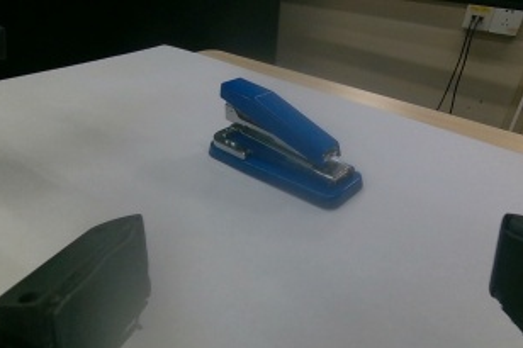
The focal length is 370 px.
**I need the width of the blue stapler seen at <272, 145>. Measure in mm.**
57

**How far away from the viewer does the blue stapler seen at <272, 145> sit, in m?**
0.295

